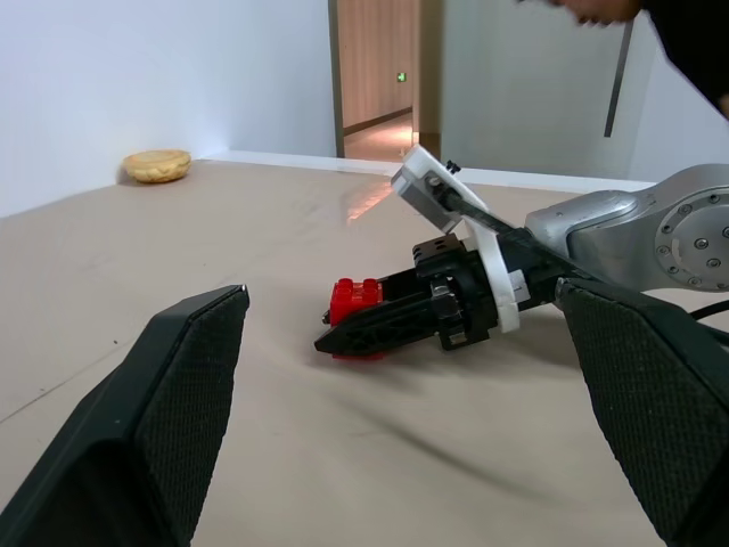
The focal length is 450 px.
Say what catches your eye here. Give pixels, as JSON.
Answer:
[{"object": "person", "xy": [682, 45]}]

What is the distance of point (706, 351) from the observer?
65 millimetres

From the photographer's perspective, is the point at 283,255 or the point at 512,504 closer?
the point at 512,504

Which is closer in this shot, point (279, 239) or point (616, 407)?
point (616, 407)

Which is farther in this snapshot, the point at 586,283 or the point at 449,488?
the point at 449,488

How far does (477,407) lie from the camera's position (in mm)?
239

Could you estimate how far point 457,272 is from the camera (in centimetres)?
24.7

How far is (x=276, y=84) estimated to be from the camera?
0.917 metres

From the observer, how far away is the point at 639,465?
0.240 feet

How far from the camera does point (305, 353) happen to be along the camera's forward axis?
290 mm

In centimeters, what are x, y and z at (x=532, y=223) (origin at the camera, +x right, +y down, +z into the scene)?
(9.6, -2.9, 25.6)

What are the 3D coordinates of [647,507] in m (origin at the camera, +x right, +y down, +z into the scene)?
(0.045, 0.037, 0.071)

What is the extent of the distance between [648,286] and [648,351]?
0.634 ft

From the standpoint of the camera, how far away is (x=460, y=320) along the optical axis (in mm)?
244

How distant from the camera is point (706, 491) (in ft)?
0.197

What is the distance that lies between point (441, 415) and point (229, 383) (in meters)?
0.170

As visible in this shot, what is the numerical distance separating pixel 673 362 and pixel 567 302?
0.035 meters

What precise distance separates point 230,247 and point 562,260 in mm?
343
